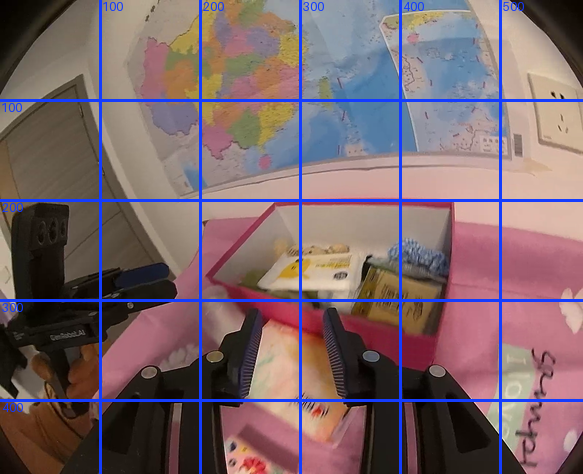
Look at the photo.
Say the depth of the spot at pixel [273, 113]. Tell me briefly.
The spot at pixel [273, 113] sits about 31.6 cm away.
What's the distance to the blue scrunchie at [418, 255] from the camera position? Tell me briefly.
Its depth is about 22.8 cm.
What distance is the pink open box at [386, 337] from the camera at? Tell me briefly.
It's roughly 14.3 cm from the lens.
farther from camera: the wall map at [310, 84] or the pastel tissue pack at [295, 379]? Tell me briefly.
The wall map lies farther out.
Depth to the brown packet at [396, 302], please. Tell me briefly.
That's 18.2 cm.
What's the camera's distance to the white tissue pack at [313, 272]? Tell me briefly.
The depth is 27.7 cm.
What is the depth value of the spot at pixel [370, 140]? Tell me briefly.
Approximately 26.4 cm.
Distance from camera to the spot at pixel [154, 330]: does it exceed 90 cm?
no
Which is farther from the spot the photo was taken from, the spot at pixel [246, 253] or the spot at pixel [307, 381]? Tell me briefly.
It's the spot at pixel [246, 253].
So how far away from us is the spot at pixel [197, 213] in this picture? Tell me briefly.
Close to 71.6 cm.
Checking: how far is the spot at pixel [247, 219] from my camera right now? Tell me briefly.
The depth is 52.6 cm.
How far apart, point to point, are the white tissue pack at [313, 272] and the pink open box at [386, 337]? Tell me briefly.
Just about 14.5 cm.
